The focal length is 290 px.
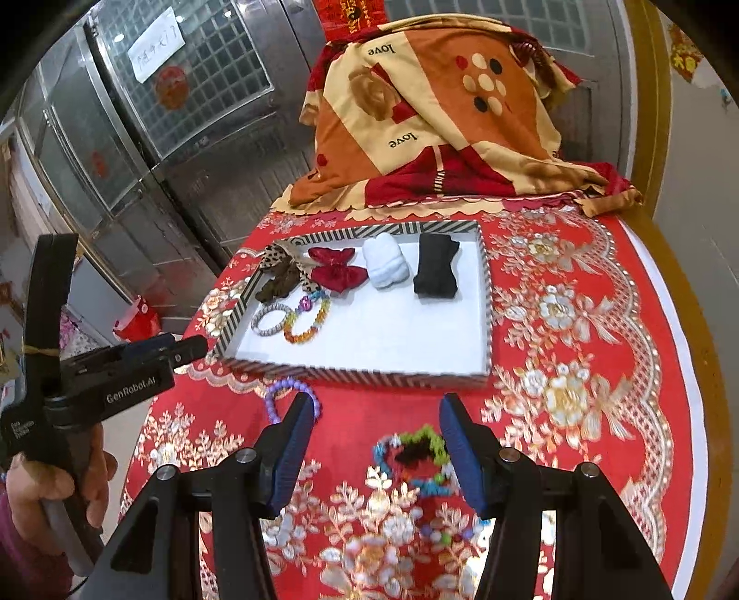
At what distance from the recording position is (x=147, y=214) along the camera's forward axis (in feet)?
3.037

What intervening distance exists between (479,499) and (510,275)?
0.321m

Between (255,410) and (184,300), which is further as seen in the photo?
(184,300)

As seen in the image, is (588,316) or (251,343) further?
(251,343)

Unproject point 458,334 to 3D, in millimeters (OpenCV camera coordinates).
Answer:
(92, 7, 296)

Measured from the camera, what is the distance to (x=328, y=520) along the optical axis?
8.55 inches

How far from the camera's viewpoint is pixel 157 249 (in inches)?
48.61

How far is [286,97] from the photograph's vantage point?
0.570 metres

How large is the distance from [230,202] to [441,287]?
3.294 ft

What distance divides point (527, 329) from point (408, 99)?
492 mm

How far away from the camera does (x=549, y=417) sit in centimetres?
21.8

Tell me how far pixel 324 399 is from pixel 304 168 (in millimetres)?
770

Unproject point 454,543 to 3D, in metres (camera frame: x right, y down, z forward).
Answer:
(0.068, 0.178, 0.180)

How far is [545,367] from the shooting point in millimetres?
248

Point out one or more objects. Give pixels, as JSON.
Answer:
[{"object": "purple bead bracelet", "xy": [282, 397]}, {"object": "striped-rim tray", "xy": [485, 296]}]

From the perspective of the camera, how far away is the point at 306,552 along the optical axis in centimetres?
20.0

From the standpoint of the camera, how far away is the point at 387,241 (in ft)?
1.192

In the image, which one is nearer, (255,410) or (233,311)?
(255,410)
